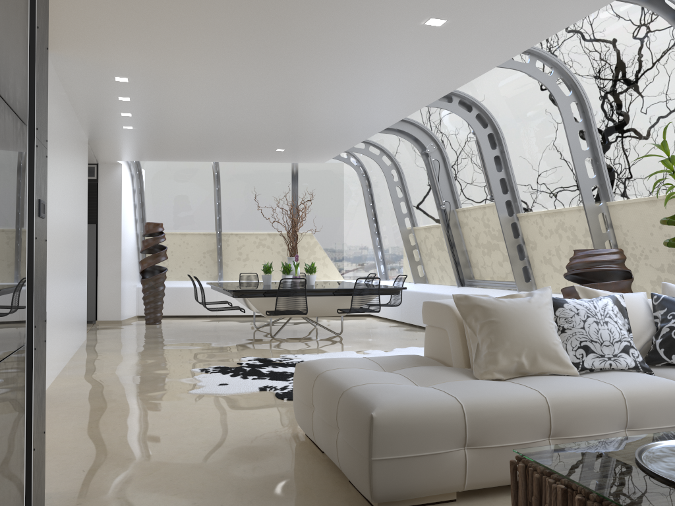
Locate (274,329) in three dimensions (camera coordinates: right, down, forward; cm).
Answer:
(-105, 127, 972)

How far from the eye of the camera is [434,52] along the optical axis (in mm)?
4990

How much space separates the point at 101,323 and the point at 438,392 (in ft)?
29.8

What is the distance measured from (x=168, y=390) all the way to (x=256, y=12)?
316 cm

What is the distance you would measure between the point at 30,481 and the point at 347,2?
340 cm

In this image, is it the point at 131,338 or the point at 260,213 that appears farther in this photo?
the point at 260,213

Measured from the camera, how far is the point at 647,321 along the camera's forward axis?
3.64 m

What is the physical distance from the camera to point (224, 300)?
38.4ft

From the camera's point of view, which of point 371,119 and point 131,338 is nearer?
point 371,119

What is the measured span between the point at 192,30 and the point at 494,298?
3.05 meters

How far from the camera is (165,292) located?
11.6 m

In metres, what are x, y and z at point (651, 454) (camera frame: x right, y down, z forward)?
(1.12, 0.72, 2.08)

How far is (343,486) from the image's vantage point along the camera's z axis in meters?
2.88

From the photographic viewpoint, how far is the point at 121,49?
16.2 ft

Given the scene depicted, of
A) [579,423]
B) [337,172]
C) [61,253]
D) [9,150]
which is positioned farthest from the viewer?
[337,172]

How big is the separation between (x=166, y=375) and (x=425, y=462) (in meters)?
3.76

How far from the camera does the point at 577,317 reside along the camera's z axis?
3.41 meters

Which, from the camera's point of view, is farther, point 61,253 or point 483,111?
point 483,111

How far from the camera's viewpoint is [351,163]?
11334mm

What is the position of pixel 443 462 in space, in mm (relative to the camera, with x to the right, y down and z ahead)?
(471, 934, 2601)

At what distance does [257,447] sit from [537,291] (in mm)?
1920

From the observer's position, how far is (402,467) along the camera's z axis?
254 centimetres

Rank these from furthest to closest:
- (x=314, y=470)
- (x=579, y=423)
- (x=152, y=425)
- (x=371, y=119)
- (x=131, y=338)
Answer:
1. (x=131, y=338)
2. (x=371, y=119)
3. (x=152, y=425)
4. (x=314, y=470)
5. (x=579, y=423)
